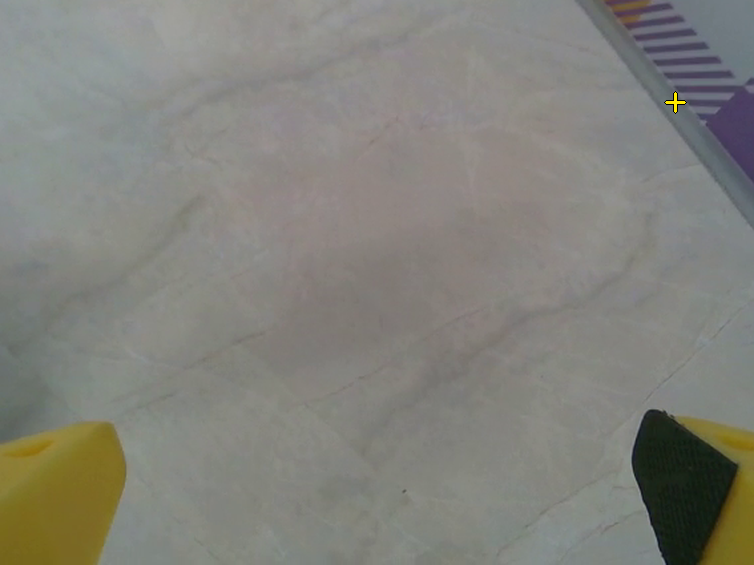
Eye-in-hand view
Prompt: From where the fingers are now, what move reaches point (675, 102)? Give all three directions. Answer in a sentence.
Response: From the current fingertip position, point (675, 102) is reached by moving 15.9 centimetres to the right, 2.1 centimetres up and 21.8 centimetres forward.

